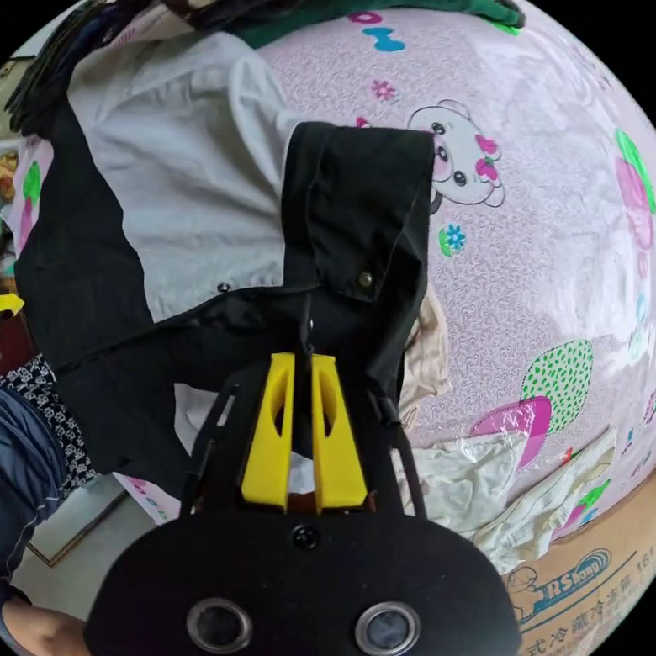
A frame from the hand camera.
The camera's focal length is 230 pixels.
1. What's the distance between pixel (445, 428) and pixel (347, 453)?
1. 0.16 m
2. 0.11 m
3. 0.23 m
3. 0.23 m
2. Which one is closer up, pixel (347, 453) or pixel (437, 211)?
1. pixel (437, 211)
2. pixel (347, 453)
2. pixel (347, 453)
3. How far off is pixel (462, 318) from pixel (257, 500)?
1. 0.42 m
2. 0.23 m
2. 0.23 m
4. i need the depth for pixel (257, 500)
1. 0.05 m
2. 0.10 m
1. 0.05 m
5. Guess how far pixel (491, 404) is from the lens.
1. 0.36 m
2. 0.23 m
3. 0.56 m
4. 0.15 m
2. 0.23 m
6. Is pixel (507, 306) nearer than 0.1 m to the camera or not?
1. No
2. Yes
1. No
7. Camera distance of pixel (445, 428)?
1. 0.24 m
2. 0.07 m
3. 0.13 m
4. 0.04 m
1. 0.24 m
